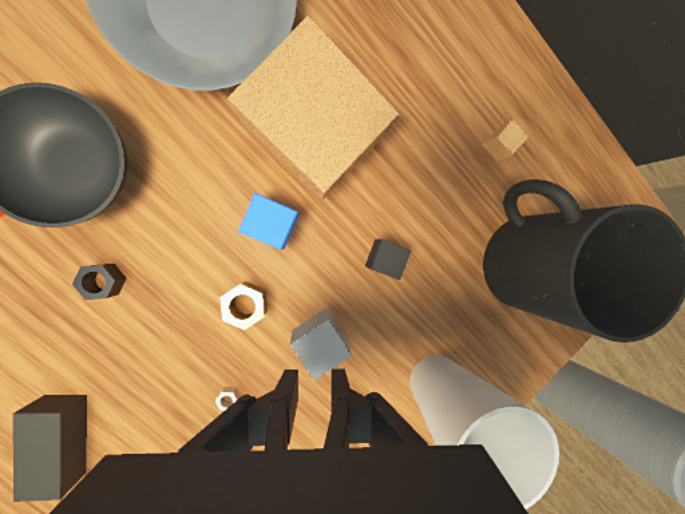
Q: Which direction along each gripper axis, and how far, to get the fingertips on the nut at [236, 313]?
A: 0.069 m to the left / 0.016 m up / 0.073 m forward
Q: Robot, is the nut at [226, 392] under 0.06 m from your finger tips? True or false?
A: false
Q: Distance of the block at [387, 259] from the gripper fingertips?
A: 0.107 m
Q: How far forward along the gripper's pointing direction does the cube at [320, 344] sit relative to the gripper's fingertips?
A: 0.052 m
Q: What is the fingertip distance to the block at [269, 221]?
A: 0.115 m
